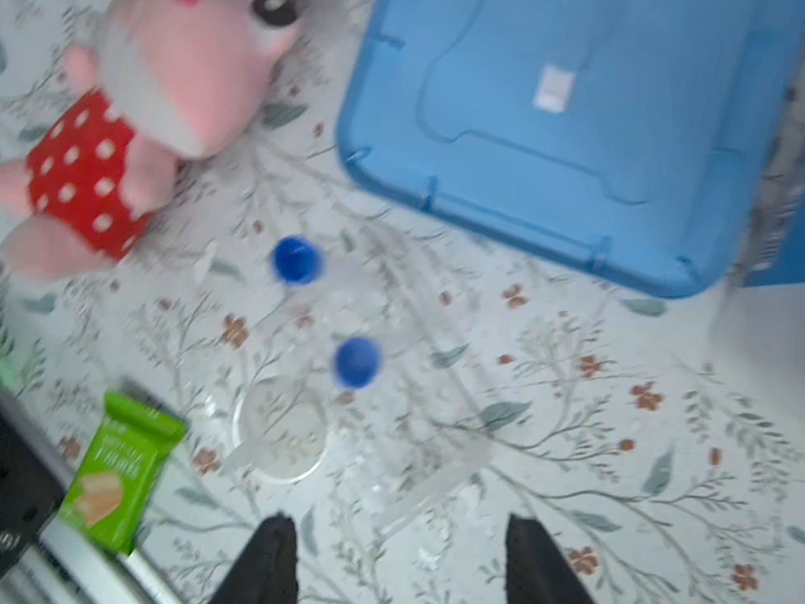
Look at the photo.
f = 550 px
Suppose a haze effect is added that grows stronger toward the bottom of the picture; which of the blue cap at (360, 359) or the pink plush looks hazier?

The blue cap

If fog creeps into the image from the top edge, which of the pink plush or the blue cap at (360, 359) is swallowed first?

The pink plush

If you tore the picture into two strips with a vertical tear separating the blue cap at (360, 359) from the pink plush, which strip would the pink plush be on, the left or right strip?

Left

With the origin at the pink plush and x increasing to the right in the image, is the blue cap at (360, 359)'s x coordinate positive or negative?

Positive

